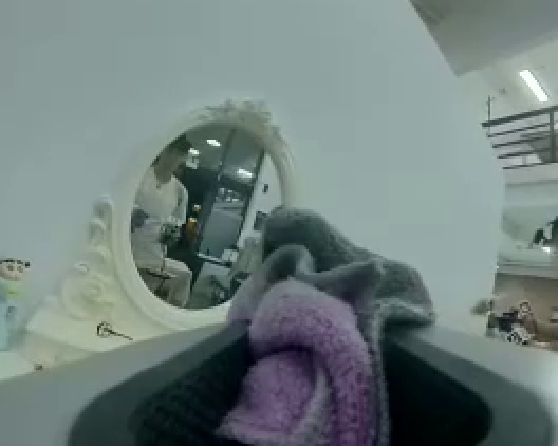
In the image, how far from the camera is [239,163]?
0.98 meters

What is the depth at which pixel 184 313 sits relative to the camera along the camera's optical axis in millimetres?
882

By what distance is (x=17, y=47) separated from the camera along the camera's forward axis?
598mm

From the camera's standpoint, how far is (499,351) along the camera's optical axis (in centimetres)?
7.2

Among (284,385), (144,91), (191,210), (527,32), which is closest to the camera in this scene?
(284,385)

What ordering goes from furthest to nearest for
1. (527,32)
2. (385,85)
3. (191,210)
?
1. (527,32)
2. (385,85)
3. (191,210)

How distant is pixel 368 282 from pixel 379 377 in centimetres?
3.0

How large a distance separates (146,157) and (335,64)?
76.1 cm

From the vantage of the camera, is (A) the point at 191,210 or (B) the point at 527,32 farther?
(B) the point at 527,32

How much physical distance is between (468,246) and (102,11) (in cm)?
186.4

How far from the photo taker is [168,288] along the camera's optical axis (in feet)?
2.95

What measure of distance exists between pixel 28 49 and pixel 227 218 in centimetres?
72.4

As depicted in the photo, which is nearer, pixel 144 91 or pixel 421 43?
pixel 144 91

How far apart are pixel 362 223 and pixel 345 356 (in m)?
1.11

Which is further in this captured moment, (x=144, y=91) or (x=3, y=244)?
(x=144, y=91)

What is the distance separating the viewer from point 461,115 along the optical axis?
153.2 centimetres

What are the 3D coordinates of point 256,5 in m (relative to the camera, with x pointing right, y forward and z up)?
(-0.082, 0.917, 0.728)

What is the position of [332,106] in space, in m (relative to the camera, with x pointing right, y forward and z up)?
(0.195, 1.087, 0.419)

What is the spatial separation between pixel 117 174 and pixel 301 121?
23.43 inches

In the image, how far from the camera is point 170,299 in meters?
0.90

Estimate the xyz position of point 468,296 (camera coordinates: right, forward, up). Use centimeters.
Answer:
(100.1, 155.9, -42.3)

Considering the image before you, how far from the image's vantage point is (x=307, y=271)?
111 mm

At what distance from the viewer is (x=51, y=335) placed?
0.63 meters
